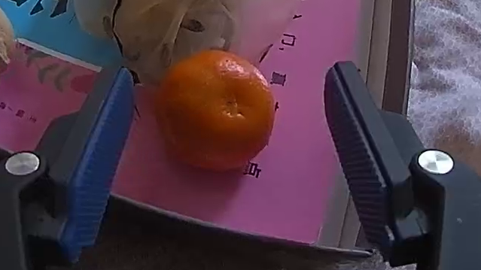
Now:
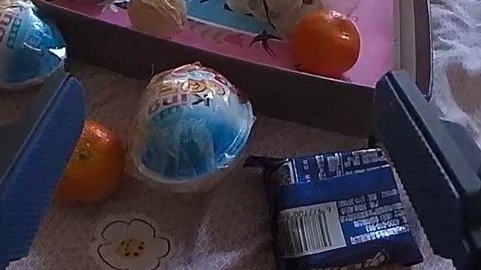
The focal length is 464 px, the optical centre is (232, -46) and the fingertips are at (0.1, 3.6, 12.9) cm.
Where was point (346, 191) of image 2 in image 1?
out of view
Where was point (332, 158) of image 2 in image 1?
out of view
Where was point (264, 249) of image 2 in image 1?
out of view
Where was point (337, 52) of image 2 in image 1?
[221, 140]
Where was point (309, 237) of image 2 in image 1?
out of view
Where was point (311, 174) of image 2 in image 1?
out of view
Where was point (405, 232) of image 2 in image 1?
out of view
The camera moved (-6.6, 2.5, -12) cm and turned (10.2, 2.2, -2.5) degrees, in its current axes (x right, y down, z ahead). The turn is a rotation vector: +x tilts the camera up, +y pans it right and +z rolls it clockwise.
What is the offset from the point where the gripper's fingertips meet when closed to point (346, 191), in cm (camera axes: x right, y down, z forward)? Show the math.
Match in image 1: out of view, so can't triangulate
Depth ≈ 17.5 cm
Right of the camera ≈ 4.9 cm
Down from the camera ≈ 10.1 cm
Offset = (right, down, depth) - fingertips = (4.9, 10.1, 17.5) - (0.1, 3.6, 12.9) = (4.8, 6.5, 4.6) cm
Between the fingers? no
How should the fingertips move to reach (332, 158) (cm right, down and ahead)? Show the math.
Match in image 1: out of view, so can't triangulate
Depth ≈ 18.6 cm
Right of the camera ≈ 4.4 cm
Down from the camera ≈ 8.9 cm
Offset = (right, down, depth) - fingertips = (4.4, 8.9, 18.6) - (0.1, 3.6, 12.9) = (4.3, 5.3, 5.7) cm
Between the fingers? no
